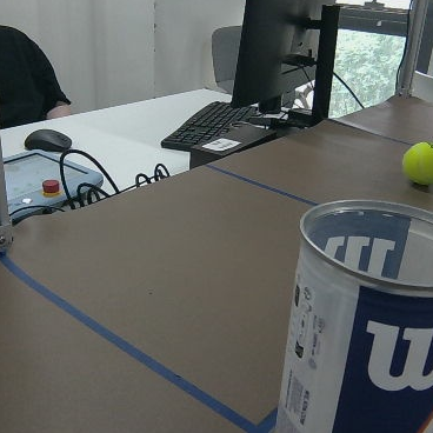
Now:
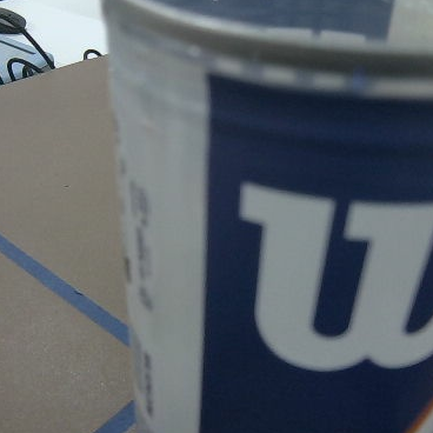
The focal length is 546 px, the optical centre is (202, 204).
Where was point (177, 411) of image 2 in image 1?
[323, 417]
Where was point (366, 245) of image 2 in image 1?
[409, 342]
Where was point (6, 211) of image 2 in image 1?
[110, 312]
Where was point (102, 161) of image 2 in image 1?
[174, 273]
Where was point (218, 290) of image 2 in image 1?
[354, 358]
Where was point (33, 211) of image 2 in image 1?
[130, 312]
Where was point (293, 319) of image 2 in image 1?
[383, 369]
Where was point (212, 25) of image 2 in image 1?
[366, 273]
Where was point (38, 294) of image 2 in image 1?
[148, 376]
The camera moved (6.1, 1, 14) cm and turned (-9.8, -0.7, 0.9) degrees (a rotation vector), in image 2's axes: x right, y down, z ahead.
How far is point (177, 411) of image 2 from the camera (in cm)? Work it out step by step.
Same point in image 1: (323, 417)
Lens distortion: small
Corrected for the turn = (323, 417) rotated by (9.8, 0.7, -0.9) degrees = (326, 314)
Parallax in x = 326 − 177 = 149 px
Pixels from centre = 326 − 202 = 124 px
Depth = (focal length × move right − pixels from centre × move ahead) ÷ parallax = (546 × 6.1 − 124 × 14) ÷ 149 = (3330.6 − 1736) ÷ 149 = 1594.6 ÷ 149 = 10.7 cm
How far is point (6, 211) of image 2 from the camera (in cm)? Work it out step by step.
Same point in image 1: (110, 312)
Lens distortion: small
Corrected for the turn = (110, 312) rotated by (9.8, 0.7, -0.9) degrees = (119, 218)
Parallax in x = 119 − 6 = 113 px
Pixels from centre = 119 − 202 = -83 px
Depth = (focal length × move right − pixels from centre × move ahead) ÷ parallax = (546 × 6.1 − (-83) × 14) ÷ 113 = (3330.6 − (-1162)) ÷ 113 = 4492.6 ÷ 113 = 39.8 cm
